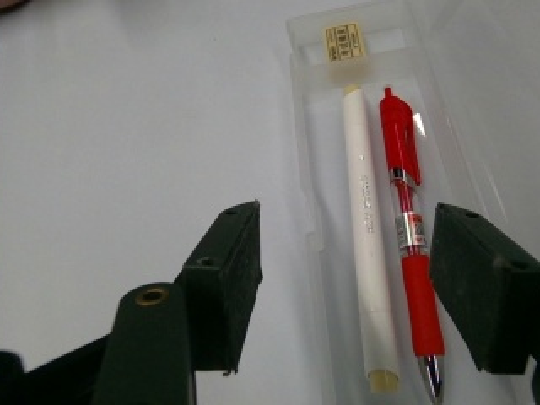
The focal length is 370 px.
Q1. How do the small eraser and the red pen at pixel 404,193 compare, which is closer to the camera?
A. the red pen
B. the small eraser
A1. A

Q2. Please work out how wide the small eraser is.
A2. 0.020 m

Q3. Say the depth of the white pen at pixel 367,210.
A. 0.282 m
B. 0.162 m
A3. B

